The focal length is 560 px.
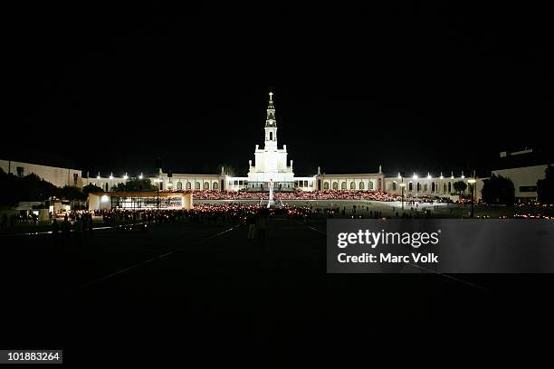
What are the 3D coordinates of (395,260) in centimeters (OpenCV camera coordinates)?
(359, 230, 1712)

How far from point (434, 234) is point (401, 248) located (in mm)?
1107

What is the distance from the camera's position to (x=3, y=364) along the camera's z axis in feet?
23.6

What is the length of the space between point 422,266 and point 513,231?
13.2 metres

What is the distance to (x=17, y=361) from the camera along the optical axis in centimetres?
729

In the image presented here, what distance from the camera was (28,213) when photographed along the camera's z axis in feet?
180

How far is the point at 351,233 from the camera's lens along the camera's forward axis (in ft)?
57.3

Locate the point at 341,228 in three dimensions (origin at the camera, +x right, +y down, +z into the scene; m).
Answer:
(2.69, 1.82, 23.42)

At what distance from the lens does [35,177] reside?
72000mm

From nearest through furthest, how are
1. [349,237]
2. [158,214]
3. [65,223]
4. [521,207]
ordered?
1. [349,237]
2. [65,223]
3. [158,214]
4. [521,207]

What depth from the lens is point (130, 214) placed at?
55.5 metres

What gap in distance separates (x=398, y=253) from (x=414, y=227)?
1365 millimetres

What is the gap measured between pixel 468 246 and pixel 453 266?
114cm

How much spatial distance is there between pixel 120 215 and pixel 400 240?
141 feet

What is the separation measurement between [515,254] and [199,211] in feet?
140

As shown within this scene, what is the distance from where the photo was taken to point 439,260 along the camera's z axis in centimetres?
1783

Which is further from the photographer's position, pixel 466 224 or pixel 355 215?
pixel 355 215

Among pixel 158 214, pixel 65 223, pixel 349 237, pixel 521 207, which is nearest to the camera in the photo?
pixel 349 237

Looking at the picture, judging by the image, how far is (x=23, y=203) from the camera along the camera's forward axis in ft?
189

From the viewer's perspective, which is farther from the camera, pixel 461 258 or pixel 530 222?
pixel 530 222

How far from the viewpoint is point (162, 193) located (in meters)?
72.1

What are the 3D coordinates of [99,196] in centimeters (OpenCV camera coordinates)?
(-2196, 151, 6956)

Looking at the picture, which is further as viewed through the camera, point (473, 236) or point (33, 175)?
point (33, 175)
